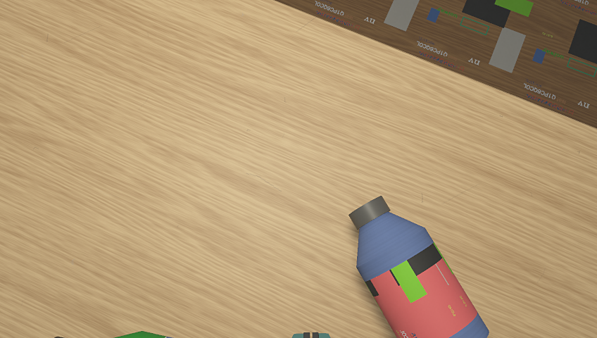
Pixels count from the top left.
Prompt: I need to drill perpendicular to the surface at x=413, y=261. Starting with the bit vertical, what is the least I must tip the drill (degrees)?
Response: 7°

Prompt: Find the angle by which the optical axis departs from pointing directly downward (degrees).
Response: 13°

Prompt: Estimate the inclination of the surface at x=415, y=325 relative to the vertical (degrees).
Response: 53°

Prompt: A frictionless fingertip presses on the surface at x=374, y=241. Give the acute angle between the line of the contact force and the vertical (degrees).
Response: 45°

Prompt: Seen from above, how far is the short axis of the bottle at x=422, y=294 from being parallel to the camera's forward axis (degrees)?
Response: 61°

